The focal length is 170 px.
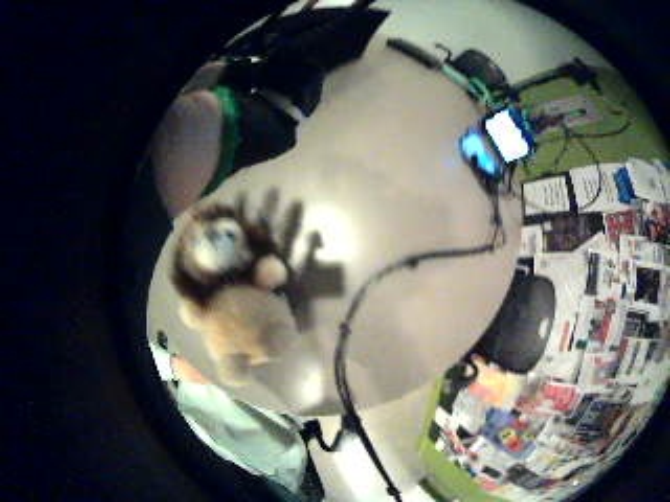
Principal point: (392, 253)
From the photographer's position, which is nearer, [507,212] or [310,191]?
[310,191]

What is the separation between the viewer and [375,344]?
0.193 meters

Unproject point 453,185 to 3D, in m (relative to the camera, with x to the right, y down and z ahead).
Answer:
(0.097, -0.109, 0.250)

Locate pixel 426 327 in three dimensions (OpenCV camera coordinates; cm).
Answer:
(4.7, 10.6, 22.7)

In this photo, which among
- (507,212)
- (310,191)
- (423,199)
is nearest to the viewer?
(310,191)

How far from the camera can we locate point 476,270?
275 mm

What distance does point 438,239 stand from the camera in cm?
23.3

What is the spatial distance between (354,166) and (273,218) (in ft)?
0.346

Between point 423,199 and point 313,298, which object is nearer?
point 313,298

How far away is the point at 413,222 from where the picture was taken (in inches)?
8.41

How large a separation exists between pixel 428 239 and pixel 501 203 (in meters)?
0.245

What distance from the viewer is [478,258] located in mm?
279

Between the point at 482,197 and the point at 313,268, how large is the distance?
30.9cm

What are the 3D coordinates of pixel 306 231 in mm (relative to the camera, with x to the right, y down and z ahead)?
(-84, -21, 154)

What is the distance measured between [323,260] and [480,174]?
32.3cm

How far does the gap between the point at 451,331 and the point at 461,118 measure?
17.26 inches

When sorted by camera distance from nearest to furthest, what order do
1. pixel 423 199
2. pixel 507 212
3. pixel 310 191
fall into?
pixel 310 191
pixel 423 199
pixel 507 212

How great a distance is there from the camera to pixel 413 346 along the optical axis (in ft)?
0.716

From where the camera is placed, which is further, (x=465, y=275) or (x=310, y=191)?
(x=465, y=275)

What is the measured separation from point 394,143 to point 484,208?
205 mm

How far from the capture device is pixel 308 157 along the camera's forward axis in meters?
0.154

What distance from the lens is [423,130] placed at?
22.9cm

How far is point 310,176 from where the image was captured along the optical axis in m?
0.155
